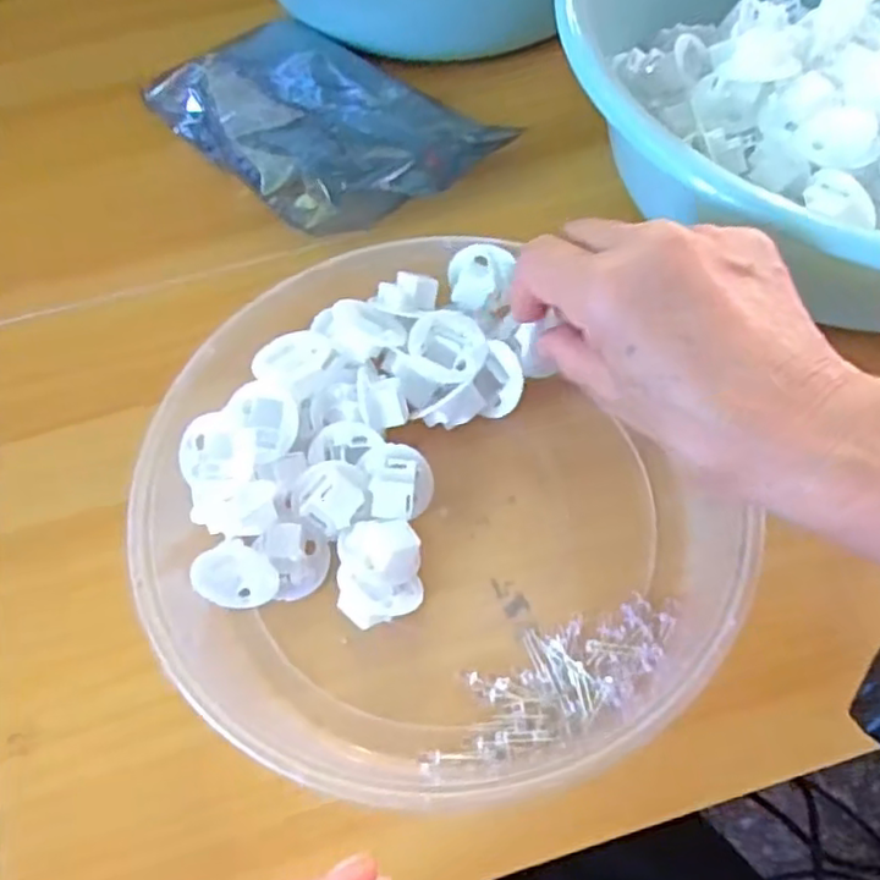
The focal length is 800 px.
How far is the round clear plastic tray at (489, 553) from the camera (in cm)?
31.4
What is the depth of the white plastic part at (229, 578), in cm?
31.0
